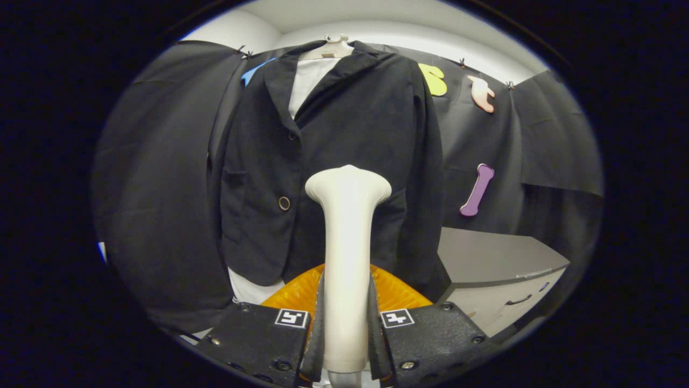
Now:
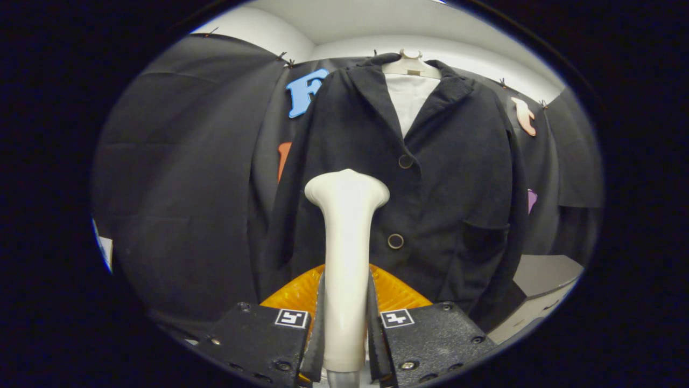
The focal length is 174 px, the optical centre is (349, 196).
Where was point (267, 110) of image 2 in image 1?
[223, 102]
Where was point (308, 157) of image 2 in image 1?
[230, 141]
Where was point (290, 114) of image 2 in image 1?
hidden
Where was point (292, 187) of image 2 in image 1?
[221, 167]
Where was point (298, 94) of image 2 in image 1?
hidden
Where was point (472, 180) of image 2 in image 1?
[354, 145]
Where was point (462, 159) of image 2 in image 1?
[346, 126]
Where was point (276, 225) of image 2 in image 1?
[212, 200]
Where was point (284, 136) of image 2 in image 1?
hidden
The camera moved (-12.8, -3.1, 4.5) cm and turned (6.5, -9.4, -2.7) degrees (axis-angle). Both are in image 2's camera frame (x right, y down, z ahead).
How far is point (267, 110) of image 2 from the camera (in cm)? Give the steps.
Same point in image 1: (223, 102)
Lens distortion: too large to triangulate
Depth ≈ 74.4 cm
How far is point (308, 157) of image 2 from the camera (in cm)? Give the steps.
Same point in image 1: (230, 141)
Lens distortion: too large to triangulate
Depth ≈ 30.5 cm
